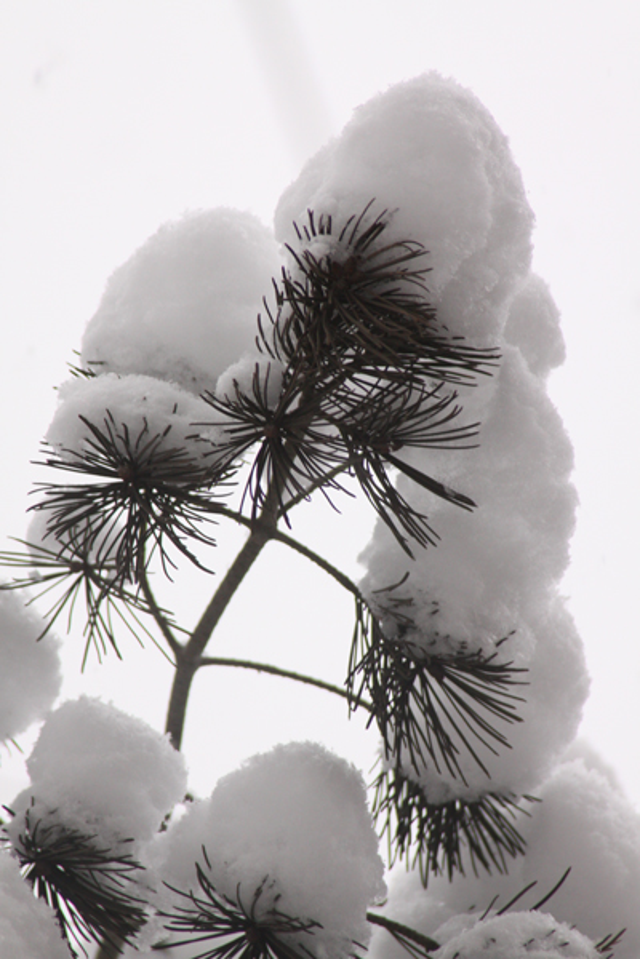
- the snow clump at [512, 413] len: 401 mm
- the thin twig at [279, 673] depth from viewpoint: 594 mm
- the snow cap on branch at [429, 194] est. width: 115 mm
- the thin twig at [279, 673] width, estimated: 4 mm
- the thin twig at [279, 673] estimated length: 108 mm
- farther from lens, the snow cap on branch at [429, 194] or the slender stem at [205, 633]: The slender stem
